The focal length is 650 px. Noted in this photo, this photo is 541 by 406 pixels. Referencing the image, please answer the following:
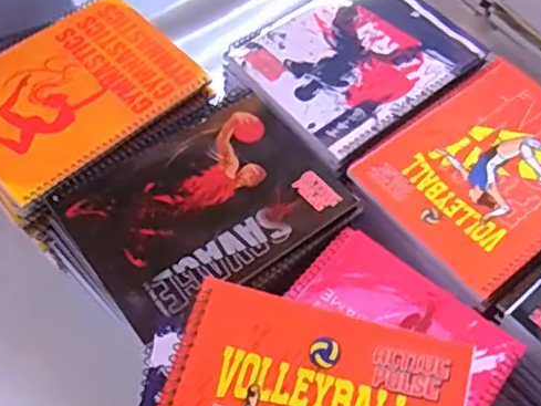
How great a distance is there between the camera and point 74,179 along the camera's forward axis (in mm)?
513

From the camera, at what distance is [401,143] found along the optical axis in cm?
54.6

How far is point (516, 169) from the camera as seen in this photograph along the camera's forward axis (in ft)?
1.76

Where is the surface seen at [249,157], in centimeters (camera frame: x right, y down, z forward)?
(-1.7, -3.7, 53.3)

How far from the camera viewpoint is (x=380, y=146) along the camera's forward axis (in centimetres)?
54.4

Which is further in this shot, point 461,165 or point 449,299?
point 461,165

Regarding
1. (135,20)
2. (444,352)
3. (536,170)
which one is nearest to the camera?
(444,352)

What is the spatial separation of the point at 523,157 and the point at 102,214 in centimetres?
34.9

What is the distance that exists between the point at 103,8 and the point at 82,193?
0.680 ft

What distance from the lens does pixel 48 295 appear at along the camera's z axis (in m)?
0.54

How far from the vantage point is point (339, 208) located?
0.51 meters

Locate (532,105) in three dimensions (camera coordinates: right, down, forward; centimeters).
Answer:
(23.2, -8.6, 57.2)

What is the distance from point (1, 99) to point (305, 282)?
0.993ft

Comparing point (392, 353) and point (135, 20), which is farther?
point (135, 20)

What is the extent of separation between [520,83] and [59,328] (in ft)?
1.49

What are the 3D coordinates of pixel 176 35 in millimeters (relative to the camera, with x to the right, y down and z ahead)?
(-100, -177, 690)

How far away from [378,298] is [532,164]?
0.18 meters

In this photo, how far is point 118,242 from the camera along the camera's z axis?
49.1 centimetres

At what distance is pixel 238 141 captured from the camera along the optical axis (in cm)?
54.2

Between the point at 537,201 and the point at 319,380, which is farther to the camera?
the point at 537,201

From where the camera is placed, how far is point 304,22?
61.2cm

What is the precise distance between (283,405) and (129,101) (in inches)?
12.74

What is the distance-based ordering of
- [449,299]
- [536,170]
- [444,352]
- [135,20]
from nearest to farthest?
[444,352] < [449,299] < [536,170] < [135,20]
